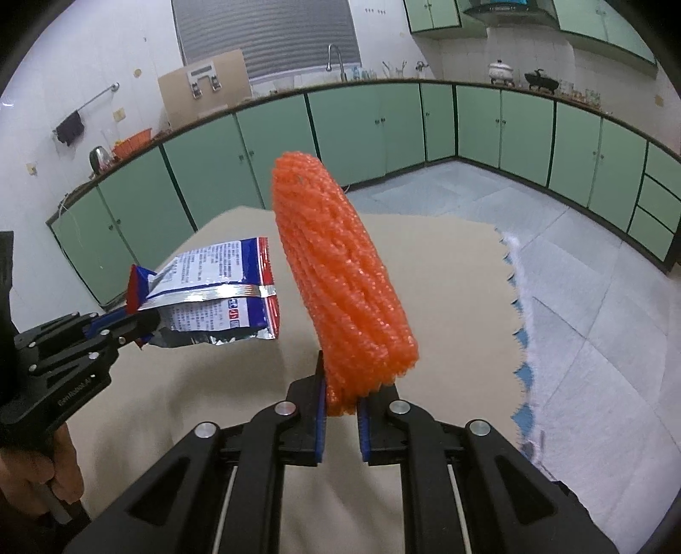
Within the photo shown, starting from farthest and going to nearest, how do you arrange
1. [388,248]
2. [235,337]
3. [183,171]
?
[183,171] → [388,248] → [235,337]

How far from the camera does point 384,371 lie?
0.079 m

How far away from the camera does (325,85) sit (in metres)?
1.202

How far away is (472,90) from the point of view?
1436 millimetres

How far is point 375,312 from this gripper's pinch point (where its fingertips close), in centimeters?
5.6

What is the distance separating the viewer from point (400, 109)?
150.0 centimetres

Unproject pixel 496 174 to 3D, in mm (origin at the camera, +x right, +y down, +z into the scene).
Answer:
(1292, -951, 1728)

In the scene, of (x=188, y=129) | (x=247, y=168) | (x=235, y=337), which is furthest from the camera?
(x=247, y=168)

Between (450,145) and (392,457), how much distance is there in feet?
8.066

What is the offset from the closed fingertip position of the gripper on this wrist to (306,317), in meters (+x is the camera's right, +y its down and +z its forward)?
(-0.034, -0.011, 0.119)

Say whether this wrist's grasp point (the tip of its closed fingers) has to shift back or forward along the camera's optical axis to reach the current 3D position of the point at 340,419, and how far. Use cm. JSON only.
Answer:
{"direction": "forward", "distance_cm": 3.9}

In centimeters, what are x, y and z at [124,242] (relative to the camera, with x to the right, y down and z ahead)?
(-124.7, -27.4, 110.9)

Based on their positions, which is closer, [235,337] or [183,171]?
[235,337]

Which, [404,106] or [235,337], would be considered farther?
[404,106]

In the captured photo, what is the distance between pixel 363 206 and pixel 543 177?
138.8cm

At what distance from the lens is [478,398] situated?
0.511 feet

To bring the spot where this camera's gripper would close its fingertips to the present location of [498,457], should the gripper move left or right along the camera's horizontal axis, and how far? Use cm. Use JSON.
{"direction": "right", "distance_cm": 4.3}

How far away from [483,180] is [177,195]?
6.762 ft

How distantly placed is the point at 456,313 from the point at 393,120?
71.36 inches

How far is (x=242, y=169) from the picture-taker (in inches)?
50.90

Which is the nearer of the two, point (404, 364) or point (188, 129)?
point (404, 364)

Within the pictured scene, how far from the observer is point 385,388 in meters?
0.089

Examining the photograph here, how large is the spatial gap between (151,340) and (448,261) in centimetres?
29.7

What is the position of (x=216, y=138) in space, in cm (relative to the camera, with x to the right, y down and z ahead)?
(-66.2, -80.9, 111.5)

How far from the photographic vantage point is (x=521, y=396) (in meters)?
0.145

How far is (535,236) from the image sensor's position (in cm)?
106.9

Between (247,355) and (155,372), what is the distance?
0.388 ft
